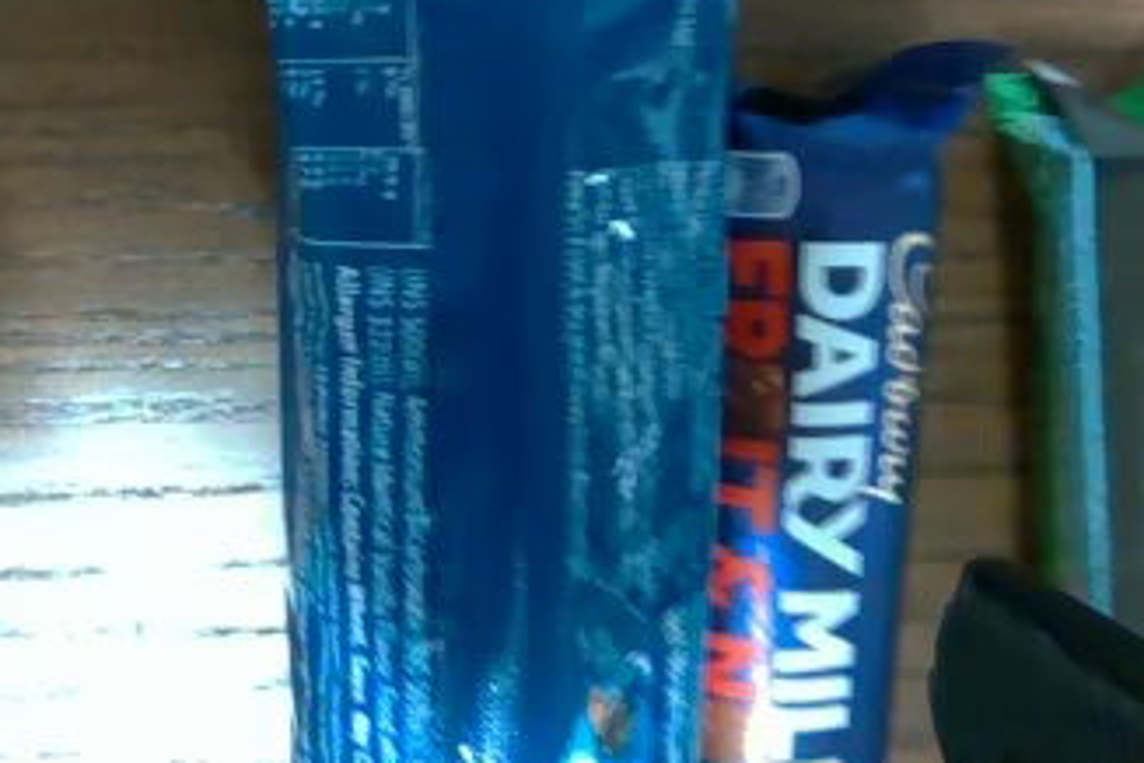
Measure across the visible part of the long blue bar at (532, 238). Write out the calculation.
Actual span ≈ 4.1 cm
Opposite edges: (281, 261), (723, 221)
Apparent span = √((723 − 281)² + (261 − 221)²) = 444 px
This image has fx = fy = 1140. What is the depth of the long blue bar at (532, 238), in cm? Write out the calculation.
Distance = focal length × actual span / apparent span = 1140 × 4.1 / 444 = 10.5 cm
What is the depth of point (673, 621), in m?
0.109
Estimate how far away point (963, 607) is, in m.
0.091
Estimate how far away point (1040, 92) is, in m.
0.141
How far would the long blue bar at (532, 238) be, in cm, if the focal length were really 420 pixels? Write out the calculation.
Distance = focal length × actual span / apparent span = 420 × 4.1 / 444 = 3.9 cm
